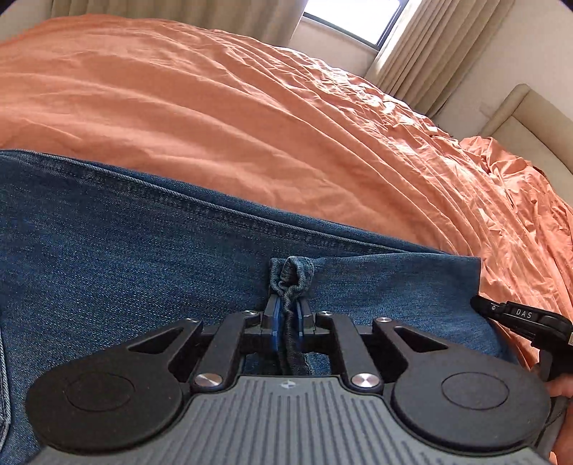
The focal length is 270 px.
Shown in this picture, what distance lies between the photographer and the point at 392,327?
8.9cm

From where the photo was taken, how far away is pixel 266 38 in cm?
113.3

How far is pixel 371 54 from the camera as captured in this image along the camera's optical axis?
1.41 metres

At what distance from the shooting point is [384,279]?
0.19 meters

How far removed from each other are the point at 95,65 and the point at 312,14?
1535mm

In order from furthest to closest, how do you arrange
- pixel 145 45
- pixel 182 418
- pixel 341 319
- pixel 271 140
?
pixel 145 45, pixel 271 140, pixel 341 319, pixel 182 418

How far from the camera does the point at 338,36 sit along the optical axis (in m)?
1.29

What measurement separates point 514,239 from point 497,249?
194mm

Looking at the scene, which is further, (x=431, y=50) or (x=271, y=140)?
(x=431, y=50)

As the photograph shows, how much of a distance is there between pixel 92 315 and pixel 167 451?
9.8cm

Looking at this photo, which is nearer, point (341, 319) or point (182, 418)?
point (182, 418)

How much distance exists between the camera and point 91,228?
0.12 m

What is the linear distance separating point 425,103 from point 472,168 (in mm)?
1323

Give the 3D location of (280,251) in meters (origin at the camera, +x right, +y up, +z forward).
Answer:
(-0.006, -0.008, 0.168)

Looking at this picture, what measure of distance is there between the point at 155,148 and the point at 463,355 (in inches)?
9.38

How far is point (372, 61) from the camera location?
1.45 m

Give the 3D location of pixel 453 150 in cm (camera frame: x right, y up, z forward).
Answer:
(51.5, 28.0, 70.7)

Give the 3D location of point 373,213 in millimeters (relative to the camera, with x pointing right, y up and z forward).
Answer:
(87, 28, 276)

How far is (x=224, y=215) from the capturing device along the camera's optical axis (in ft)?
0.51

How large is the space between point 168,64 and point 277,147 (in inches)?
10.53

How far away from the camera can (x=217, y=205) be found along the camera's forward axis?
156mm

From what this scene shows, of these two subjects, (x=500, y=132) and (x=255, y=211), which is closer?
(x=255, y=211)

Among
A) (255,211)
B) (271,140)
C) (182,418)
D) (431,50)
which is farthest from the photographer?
(431,50)
